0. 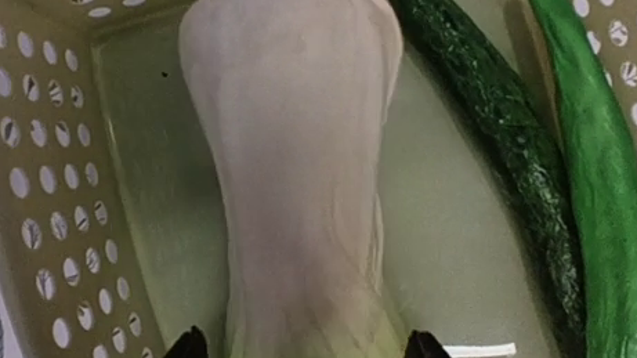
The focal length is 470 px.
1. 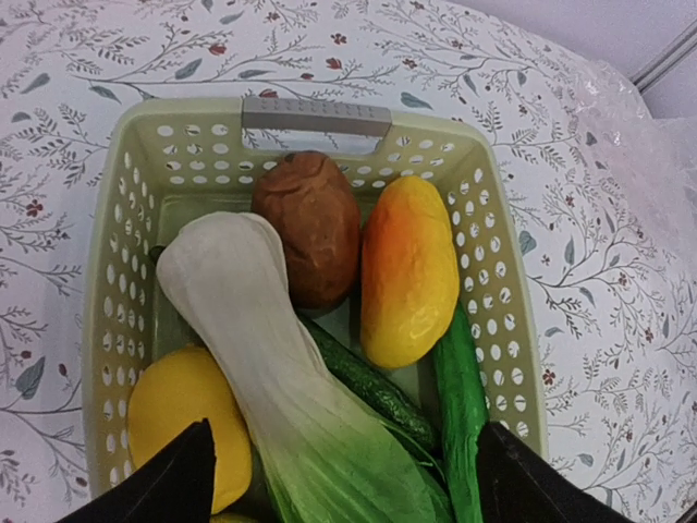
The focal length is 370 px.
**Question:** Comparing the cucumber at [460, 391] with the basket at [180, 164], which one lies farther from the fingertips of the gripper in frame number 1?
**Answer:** The basket.

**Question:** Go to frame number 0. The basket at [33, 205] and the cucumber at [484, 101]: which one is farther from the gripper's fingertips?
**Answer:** The cucumber.

